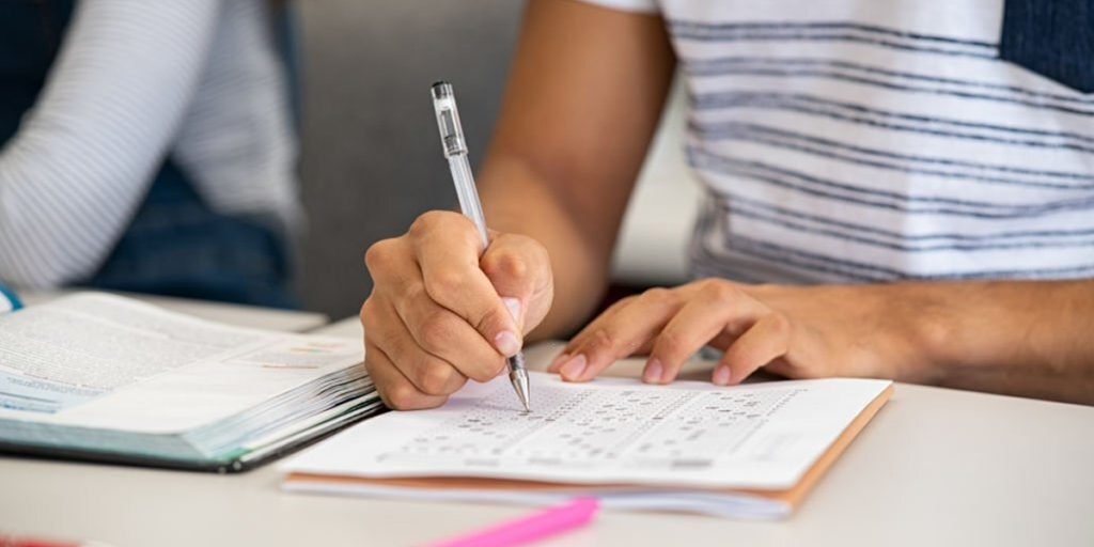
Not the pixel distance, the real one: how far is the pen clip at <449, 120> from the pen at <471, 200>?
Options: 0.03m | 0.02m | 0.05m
0.03m
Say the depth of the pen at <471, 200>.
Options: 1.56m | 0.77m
0.77m
